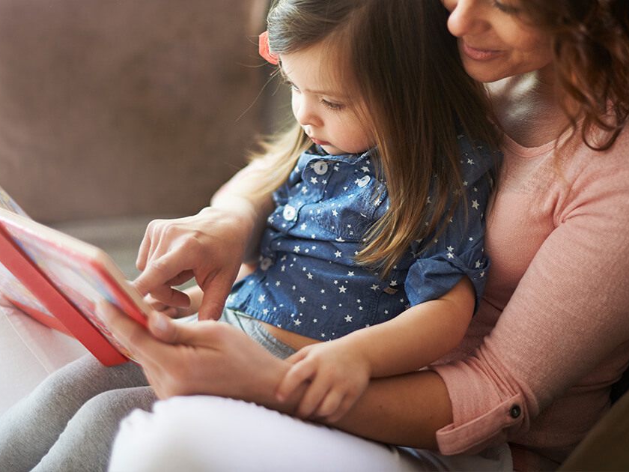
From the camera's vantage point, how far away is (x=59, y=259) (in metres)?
0.54

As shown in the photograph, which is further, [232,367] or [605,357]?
[605,357]

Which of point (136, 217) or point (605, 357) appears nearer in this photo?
point (605, 357)

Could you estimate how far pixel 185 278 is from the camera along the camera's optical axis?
0.80 m

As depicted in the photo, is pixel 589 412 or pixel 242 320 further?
pixel 242 320

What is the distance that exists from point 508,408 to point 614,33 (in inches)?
14.7

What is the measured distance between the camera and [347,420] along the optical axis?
0.64 m

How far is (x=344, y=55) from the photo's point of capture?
726 mm

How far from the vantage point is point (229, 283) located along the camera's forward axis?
798mm

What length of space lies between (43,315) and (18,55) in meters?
0.74

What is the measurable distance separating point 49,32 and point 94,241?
44cm

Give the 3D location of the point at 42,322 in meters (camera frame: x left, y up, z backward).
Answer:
(0.37, -0.12, -0.88)

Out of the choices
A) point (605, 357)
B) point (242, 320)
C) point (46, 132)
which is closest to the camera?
point (605, 357)

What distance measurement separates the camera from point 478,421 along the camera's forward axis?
25.8 inches

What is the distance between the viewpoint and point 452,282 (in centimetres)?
70

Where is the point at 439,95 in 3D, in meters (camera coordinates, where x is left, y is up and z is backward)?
(-0.15, 0.17, -0.76)

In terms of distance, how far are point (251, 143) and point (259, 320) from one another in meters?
0.68

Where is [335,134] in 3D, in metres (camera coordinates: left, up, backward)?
(-0.03, 0.12, -0.79)

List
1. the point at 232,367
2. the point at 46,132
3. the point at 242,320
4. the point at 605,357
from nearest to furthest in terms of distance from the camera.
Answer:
1. the point at 232,367
2. the point at 605,357
3. the point at 242,320
4. the point at 46,132

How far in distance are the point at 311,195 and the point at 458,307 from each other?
10.9 inches

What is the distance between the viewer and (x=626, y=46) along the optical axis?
59 cm

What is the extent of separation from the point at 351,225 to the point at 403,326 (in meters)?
0.18

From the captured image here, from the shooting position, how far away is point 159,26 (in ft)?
4.52
